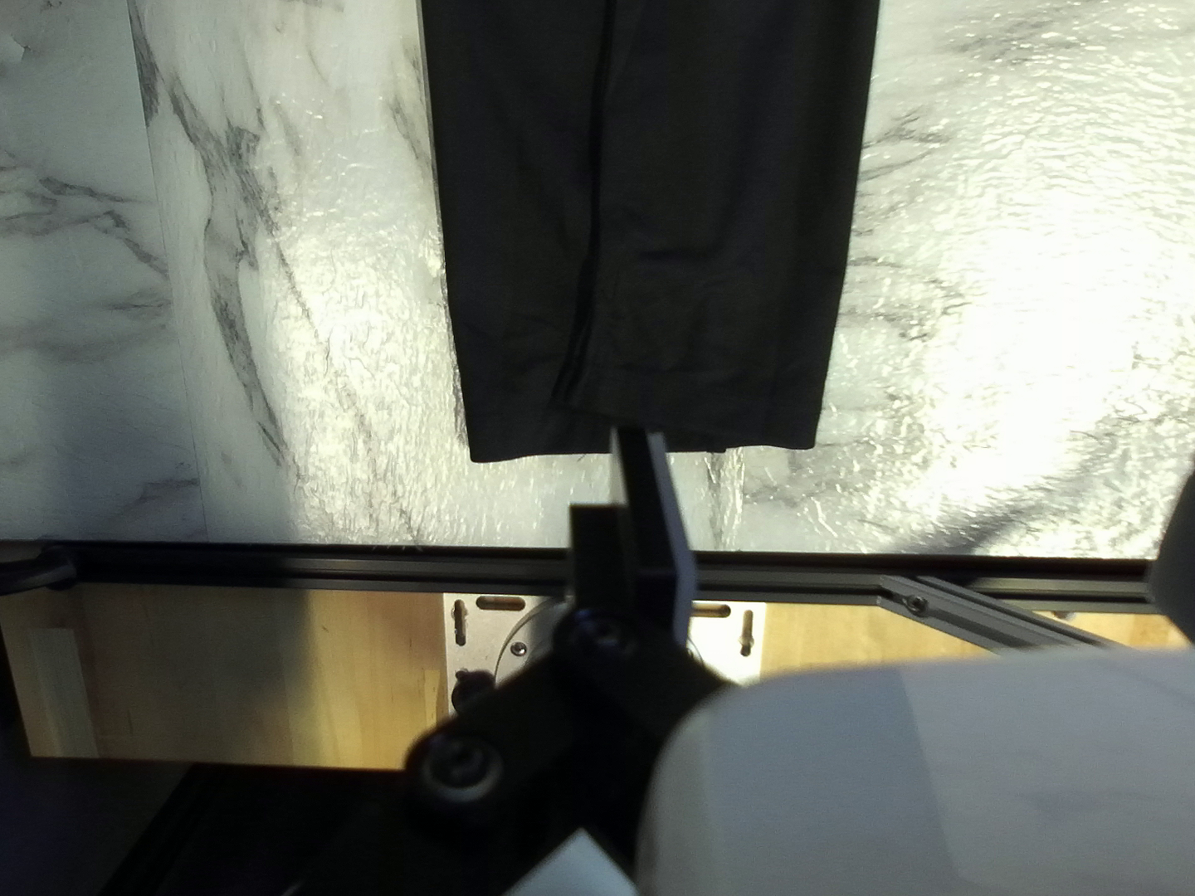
Along its longest axis, the pale wooden board at <259, 676> measures 11.1 in.
